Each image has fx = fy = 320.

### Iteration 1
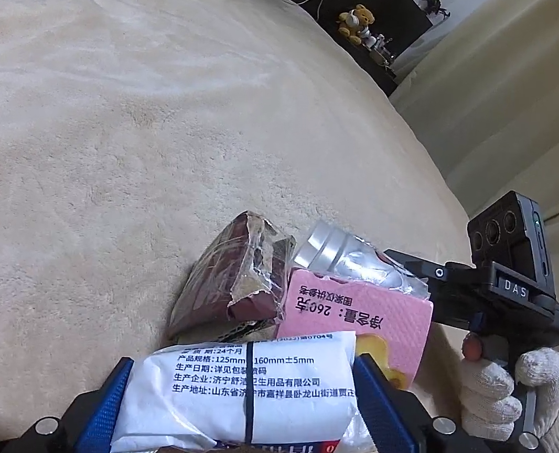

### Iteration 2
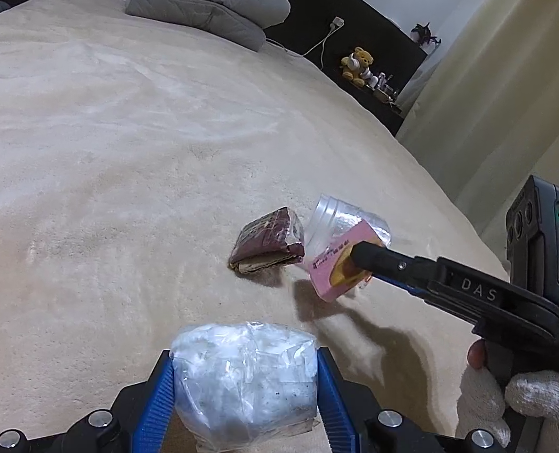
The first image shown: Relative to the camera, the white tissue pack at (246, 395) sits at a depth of 3 inches.
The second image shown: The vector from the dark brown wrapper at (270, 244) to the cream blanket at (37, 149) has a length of 9 inches.
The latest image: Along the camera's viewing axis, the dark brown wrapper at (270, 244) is 9 inches out.
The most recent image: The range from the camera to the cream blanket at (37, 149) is 9 inches.
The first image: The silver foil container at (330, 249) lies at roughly 6 inches from the camera.
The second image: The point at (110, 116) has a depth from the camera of 12 inches.
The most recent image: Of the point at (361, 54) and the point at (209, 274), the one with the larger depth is the point at (361, 54).
